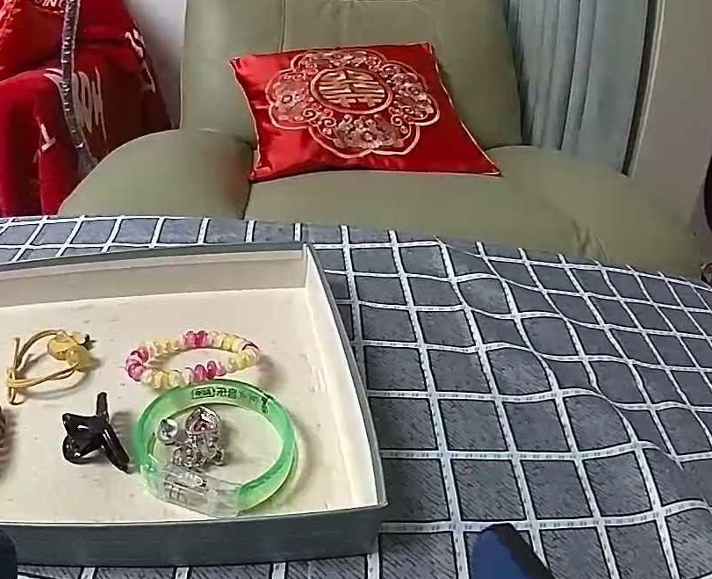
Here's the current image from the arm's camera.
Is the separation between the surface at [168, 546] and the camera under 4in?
No

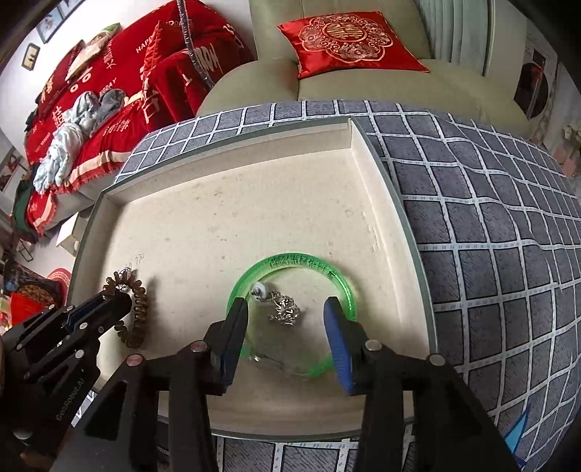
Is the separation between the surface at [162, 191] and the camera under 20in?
Yes

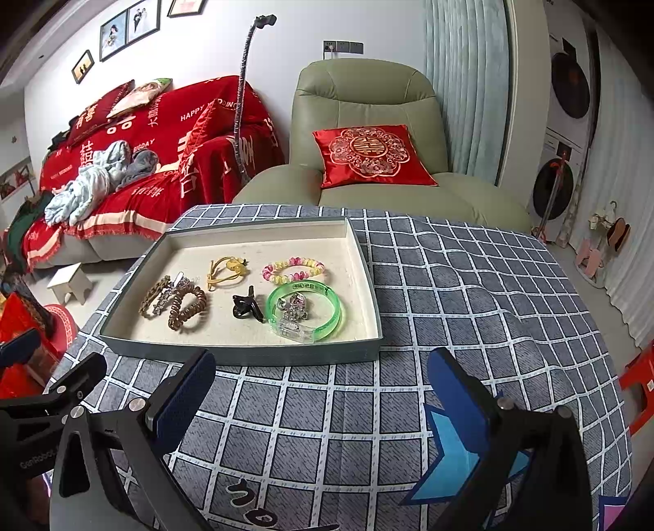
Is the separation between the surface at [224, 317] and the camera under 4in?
No

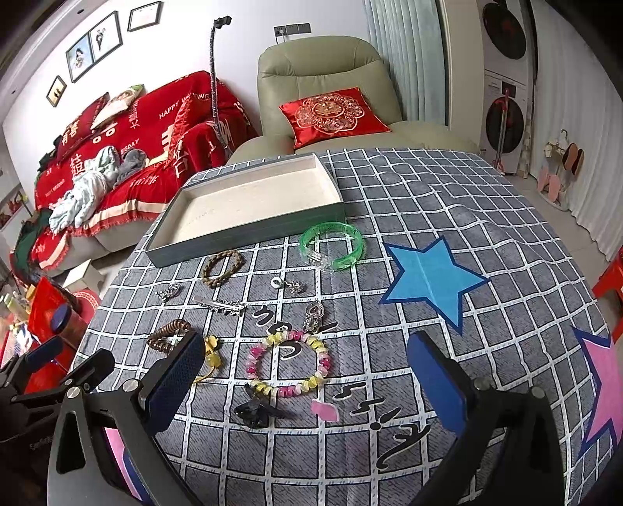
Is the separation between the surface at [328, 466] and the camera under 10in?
Yes

